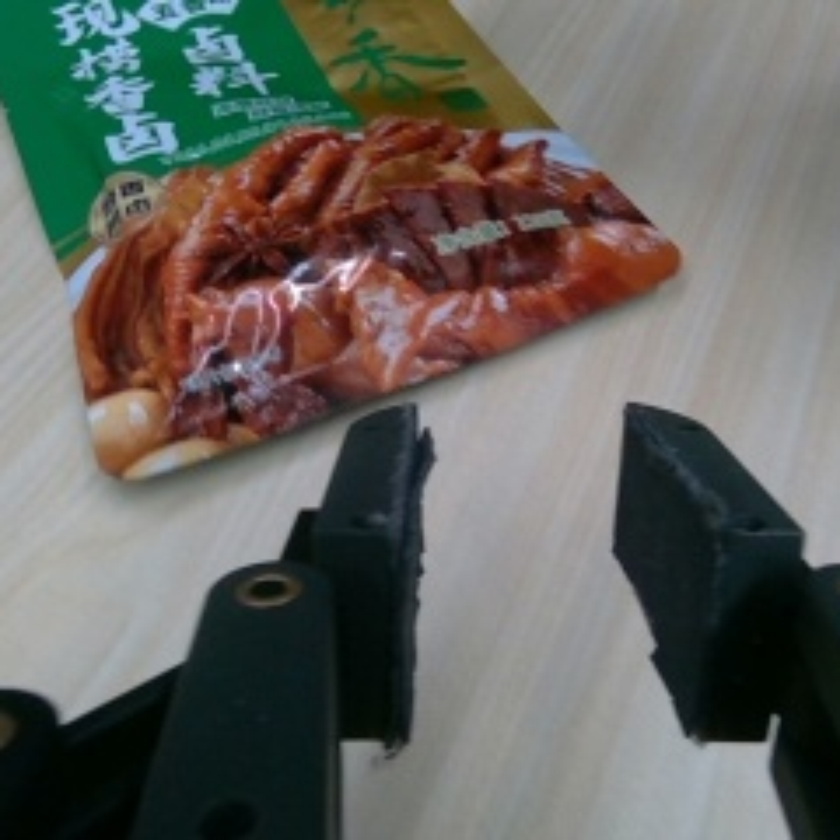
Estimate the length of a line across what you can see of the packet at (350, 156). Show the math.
Real span ≈ 15.8 cm
Edge pixels: (51, 241), (536, 105)
Span in the image = √((536 − 51)² + (241 − 105)²) = 504 px
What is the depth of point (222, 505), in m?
0.179
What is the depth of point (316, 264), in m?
0.204
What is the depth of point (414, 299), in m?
0.202
